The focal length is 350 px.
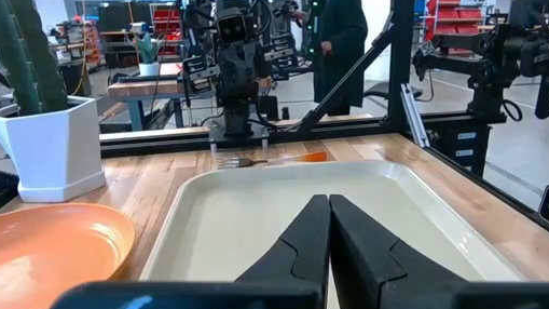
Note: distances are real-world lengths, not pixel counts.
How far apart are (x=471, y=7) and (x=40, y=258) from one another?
16.908ft

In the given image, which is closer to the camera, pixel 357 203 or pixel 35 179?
pixel 357 203

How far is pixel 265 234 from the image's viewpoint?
1.431 feet

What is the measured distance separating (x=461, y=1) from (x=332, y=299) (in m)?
5.095

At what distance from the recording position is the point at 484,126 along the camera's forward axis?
801mm

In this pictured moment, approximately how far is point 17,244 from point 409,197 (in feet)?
1.707

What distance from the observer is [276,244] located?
71 mm

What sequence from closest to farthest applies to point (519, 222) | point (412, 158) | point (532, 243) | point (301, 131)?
point (532, 243) < point (519, 222) < point (412, 158) < point (301, 131)

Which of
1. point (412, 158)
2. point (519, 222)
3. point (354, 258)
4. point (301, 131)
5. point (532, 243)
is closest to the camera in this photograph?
point (354, 258)

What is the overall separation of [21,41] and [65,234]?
28.0 cm

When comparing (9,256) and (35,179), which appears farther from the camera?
(35,179)

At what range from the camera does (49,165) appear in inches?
21.42

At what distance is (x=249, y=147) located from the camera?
0.757 m

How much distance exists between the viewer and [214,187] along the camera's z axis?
1.847 ft

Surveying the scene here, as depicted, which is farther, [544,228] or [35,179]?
[35,179]

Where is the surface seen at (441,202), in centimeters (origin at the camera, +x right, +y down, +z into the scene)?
(21.6, 6.2, 43.7)

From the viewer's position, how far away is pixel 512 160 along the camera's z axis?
2.704 m

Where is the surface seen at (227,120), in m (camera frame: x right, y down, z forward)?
(-0.099, -0.072, 0.750)

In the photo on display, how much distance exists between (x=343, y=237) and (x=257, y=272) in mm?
27

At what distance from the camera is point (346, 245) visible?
0.078 meters

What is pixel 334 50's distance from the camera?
1.775m

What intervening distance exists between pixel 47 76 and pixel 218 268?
1.319 ft

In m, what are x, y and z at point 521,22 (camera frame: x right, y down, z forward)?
(0.538, -0.288, 0.715)
